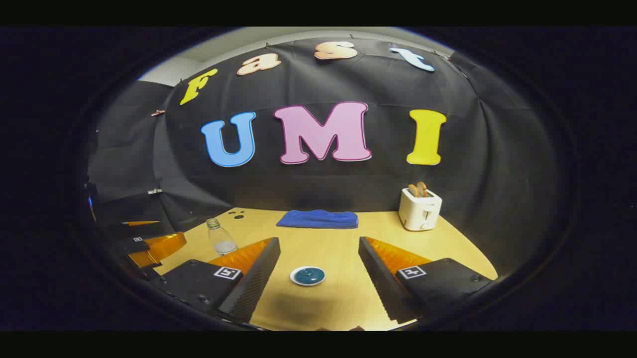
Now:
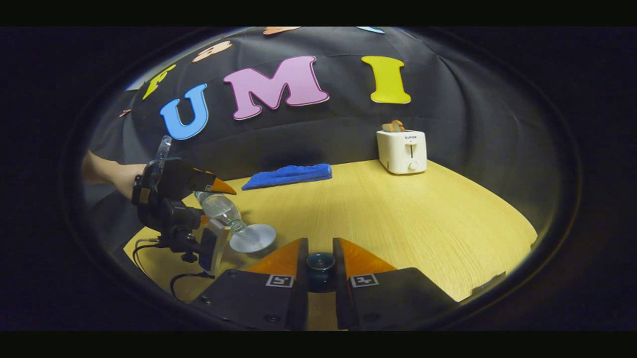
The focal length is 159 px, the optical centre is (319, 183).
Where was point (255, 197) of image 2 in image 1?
[290, 236]
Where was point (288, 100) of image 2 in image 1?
[335, 154]
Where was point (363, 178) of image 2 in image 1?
[382, 230]
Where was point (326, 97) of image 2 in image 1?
[369, 156]
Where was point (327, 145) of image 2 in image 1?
[358, 196]
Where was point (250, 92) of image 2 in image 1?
[300, 137]
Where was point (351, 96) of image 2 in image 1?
[389, 154]
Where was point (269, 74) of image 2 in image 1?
[321, 120]
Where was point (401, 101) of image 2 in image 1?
[431, 162]
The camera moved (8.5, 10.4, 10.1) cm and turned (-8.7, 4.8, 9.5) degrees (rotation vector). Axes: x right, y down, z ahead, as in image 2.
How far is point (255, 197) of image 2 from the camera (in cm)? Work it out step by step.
Same point in image 1: (290, 236)
Lens distortion: too large to triangulate
Depth ≈ 48.8 cm
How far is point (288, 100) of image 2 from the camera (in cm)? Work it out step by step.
Same point in image 1: (335, 154)
Lens distortion: too large to triangulate
Depth ≈ 50.6 cm
